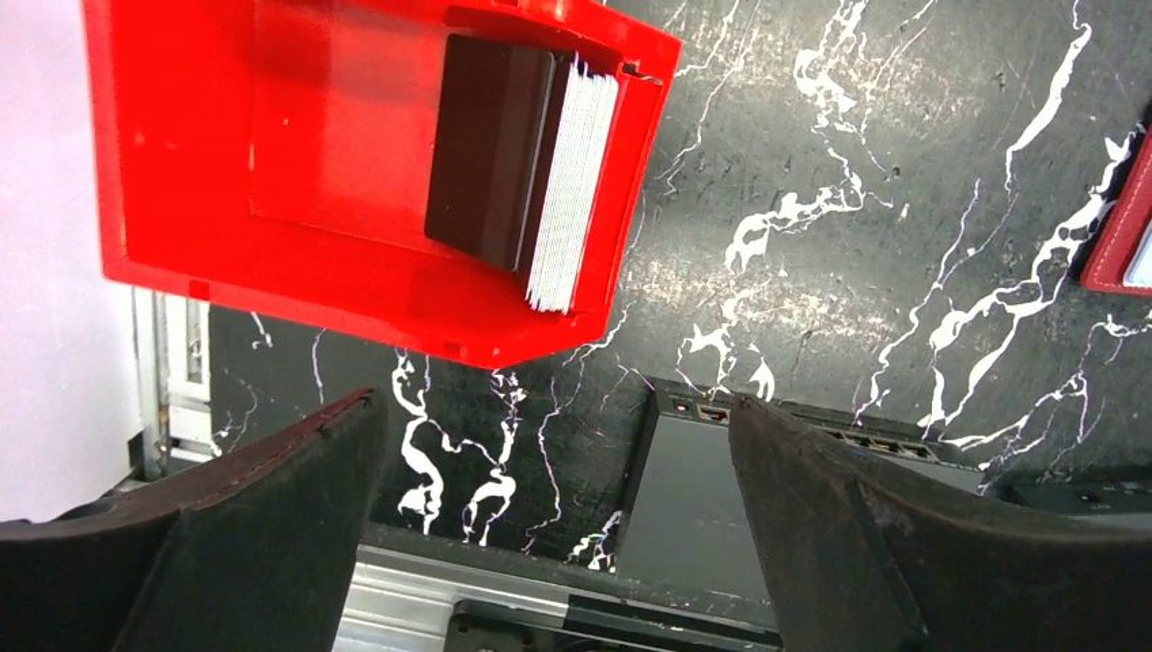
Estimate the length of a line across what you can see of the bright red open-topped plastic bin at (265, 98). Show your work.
Physical size ≈ 18.4 cm
Edges: (98, 184), (640, 184)
Size in the image = 640 − 98 = 542 px
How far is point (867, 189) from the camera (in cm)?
25.2
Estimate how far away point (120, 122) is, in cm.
18.4
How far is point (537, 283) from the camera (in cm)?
22.0
